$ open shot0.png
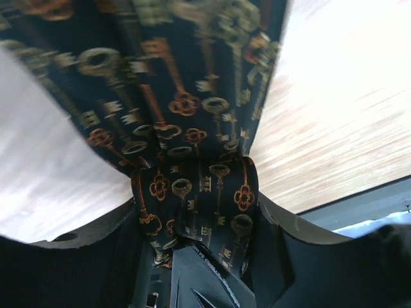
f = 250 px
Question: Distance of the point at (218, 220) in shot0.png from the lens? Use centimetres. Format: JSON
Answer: {"estimate_cm": 11.0}

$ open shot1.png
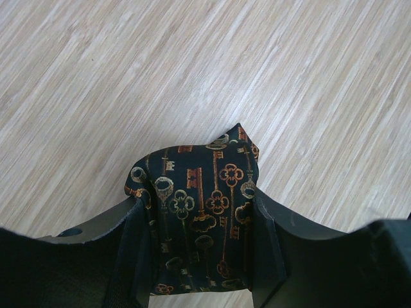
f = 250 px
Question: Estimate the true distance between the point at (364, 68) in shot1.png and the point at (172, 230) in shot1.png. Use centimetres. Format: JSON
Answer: {"estimate_cm": 19.3}

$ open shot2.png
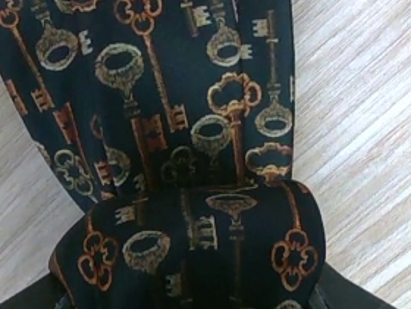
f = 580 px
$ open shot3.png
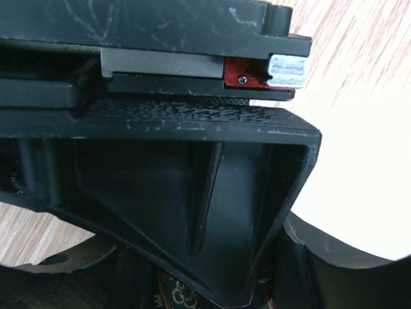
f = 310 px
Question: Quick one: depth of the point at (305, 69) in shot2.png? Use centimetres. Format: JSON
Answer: {"estimate_cm": 13.7}

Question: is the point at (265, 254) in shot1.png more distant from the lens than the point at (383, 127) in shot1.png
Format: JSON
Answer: {"estimate": false}

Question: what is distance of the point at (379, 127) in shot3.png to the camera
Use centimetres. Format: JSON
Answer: {"estimate_cm": 16.3}

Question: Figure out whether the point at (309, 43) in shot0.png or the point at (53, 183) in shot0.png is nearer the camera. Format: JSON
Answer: {"estimate": "point at (309, 43) in shot0.png"}

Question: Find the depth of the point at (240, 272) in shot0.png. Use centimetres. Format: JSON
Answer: {"estimate_cm": 11.9}

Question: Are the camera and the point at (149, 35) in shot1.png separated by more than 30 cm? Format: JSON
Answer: {"estimate": false}

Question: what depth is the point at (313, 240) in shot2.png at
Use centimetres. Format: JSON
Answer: {"estimate_cm": 10.4}

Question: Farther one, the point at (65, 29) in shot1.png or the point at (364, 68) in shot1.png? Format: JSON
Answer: {"estimate": "point at (364, 68) in shot1.png"}

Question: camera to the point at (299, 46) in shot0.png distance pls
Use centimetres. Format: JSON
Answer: {"estimate_cm": 8.5}

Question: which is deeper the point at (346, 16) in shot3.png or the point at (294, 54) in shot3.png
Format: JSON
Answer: {"estimate": "point at (346, 16) in shot3.png"}

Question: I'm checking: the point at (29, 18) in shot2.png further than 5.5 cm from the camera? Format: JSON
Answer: {"estimate": true}

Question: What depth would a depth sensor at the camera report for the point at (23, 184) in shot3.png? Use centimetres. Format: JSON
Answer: {"estimate_cm": 6.9}

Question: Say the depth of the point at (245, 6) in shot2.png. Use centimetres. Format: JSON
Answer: {"estimate_cm": 12.8}

